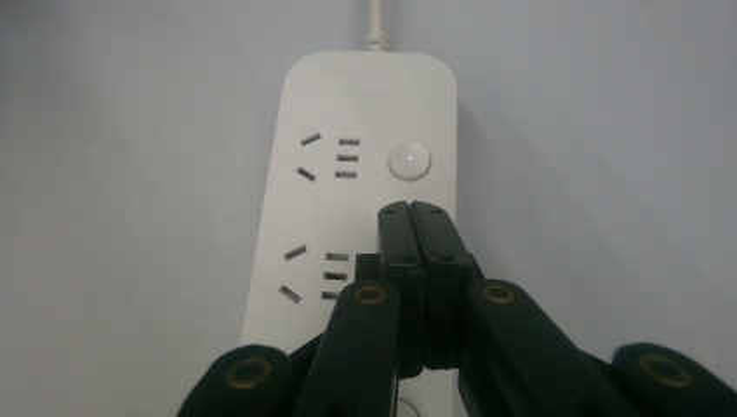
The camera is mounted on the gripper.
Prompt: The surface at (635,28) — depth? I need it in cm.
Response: 18.3 cm

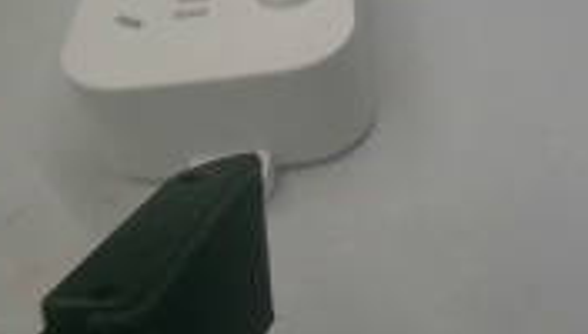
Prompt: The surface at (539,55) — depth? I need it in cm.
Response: 19.6 cm

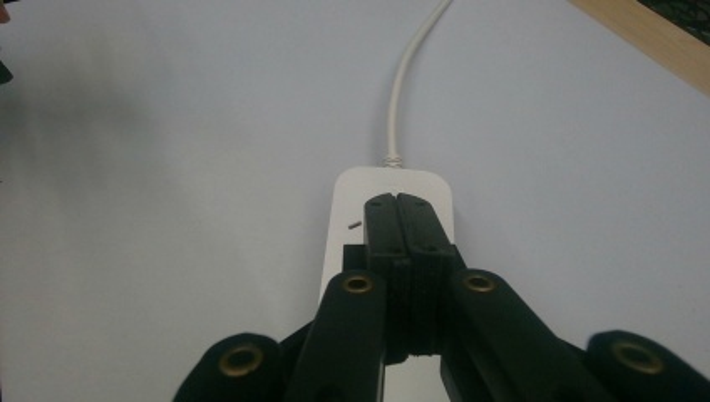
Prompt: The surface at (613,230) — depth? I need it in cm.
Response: 23.3 cm

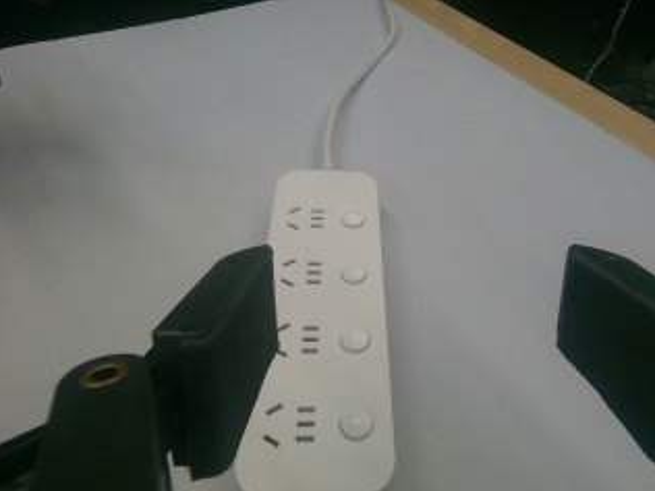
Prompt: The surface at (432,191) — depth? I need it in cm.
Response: 34.7 cm

